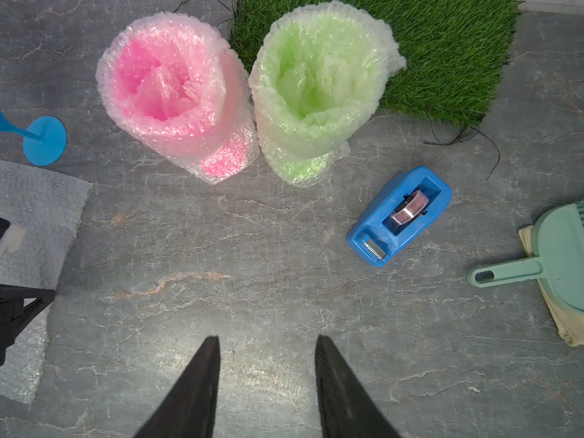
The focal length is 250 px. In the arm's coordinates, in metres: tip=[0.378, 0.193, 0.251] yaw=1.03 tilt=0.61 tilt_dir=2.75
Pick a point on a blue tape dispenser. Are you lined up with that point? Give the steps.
Blue tape dispenser: pixel (412, 199)
Going straight down, the gripper lands at: (284, 280)
Gap right in the picture ≈ 0.140 m
Gap up in the picture ≈ 0.089 m
Picture right, in the arm's axes = (cos(yaw), sin(yaw)) = (cos(1.03), sin(1.03)) = (0.515, 0.857)
Picture up, in the arm's axes = (-sin(yaw), cos(yaw)) = (-0.857, 0.515)
Move = gap right · picture right + gap up · picture up = 0.140 · (0.515, 0.857) + 0.089 · (-0.857, 0.515) = (-0.004, 0.166) m
Goal = tip + move = (0.378, 0.193) + (-0.004, 0.166) = (0.374, 0.359) m
Length of the move = √((-0.004)² + 0.166²) = 0.166 m
Lined up (within 0.02 m)? 0.166 ≥ 0.02, so no
